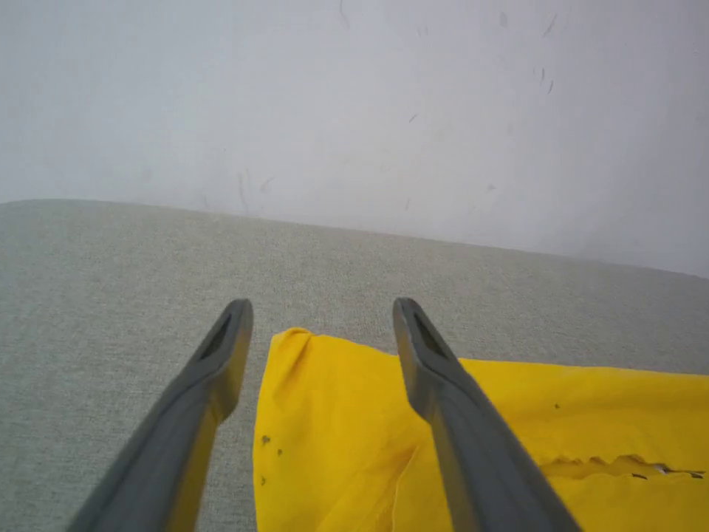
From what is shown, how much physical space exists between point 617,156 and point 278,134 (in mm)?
520

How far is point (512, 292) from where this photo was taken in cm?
35.9

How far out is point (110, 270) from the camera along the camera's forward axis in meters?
0.297

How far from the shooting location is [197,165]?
1.750 ft

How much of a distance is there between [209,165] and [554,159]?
529mm

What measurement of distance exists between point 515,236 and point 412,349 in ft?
2.049

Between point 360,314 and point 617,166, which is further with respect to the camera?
point 617,166

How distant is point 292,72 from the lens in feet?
1.536

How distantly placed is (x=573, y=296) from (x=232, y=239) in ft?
1.150

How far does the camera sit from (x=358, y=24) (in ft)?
1.448

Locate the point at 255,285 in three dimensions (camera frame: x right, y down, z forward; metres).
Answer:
(-0.085, 0.017, 0.306)

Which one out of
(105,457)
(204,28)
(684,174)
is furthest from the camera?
(684,174)

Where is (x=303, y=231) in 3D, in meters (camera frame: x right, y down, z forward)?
(-0.058, -0.039, 0.408)

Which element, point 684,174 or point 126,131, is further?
point 684,174

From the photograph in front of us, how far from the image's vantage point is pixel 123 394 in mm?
203

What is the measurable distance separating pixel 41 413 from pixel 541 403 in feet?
0.950

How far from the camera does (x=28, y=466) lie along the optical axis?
0.166 metres

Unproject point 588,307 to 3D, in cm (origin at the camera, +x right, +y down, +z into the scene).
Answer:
(22.3, 4.0, 35.7)

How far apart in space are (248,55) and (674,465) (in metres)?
0.563

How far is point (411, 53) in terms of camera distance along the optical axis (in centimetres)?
46.5

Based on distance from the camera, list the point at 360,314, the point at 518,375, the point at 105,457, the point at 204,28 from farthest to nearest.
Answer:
the point at 204,28, the point at 360,314, the point at 518,375, the point at 105,457

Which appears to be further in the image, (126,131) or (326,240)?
(126,131)

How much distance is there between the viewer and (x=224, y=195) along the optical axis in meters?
0.565
